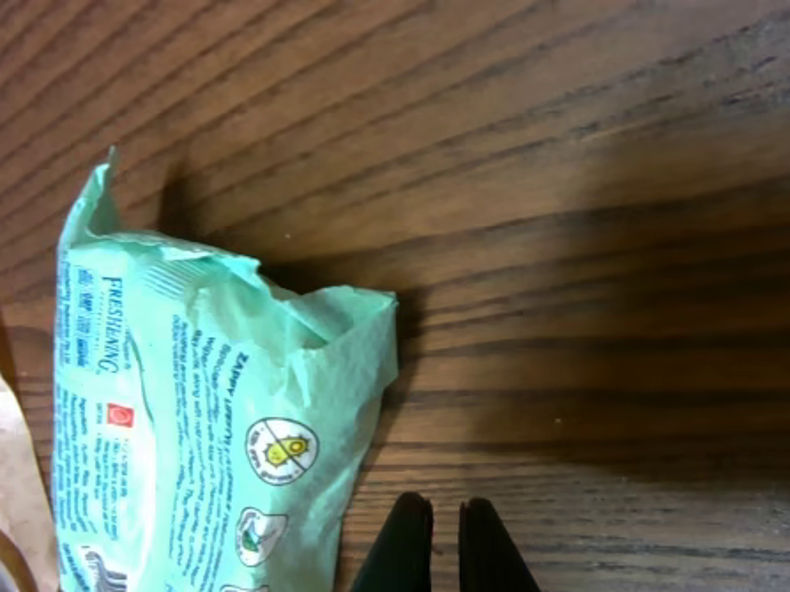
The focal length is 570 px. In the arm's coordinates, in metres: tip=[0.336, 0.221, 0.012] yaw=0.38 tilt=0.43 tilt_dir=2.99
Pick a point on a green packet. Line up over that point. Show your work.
Green packet: at (225, 373)
Going straight down, the gripper lands at: (497, 472)
Error right in the image ≈ -0.040 m
Error up in the image ≈ 0.024 m
Image right, in the arm's axes = (cos(yaw), sin(yaw)) = (cos(0.38), sin(0.38)) = (0.929, 0.371)
Image up, in the arm's axes = (-sin(yaw), cos(yaw)) = (-0.371, 0.929)
Move = error right · image right + error up · image up = -0.040 · (0.929, 0.371) + 0.024 · (-0.371, 0.929) = (-0.046, 0.007) m
New position = tip + move = (0.336, 0.221) + (-0.046, 0.007) = (0.290, 0.228) m
Distance to move = √((-0.046)² + 0.007²) = 0.047 m
Lined up before the move (within 0.02 m)? 0.047 ≥ 0.02, so no
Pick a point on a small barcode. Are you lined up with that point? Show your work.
Small barcode: at (110, 582)
Going straight down, the gripper lands at: (497, 472)
Error right in the image ≈ -0.080 m
Error up in the image ≈ -0.030 m
Image right, in the arm's axes = (cos(yaw), sin(yaw)) = (cos(0.38), sin(0.38)) = (0.929, 0.371)
Image up, in the arm's axes = (-sin(yaw), cos(yaw)) = (-0.371, 0.929)
Move = error right · image right + error up · image up = -0.080 · (0.929, 0.371) + (-0.030) · (-0.371, 0.929) = (-0.063, -0.058) m
New position = tip + move = (0.336, 0.221) + (-0.063, -0.058) = (0.273, 0.163) m
Distance to move = √((-0.063)² + (-0.058)²) = 0.086 m
Lined up (within 0.02 m)? 0.086 ≥ 0.02, so no
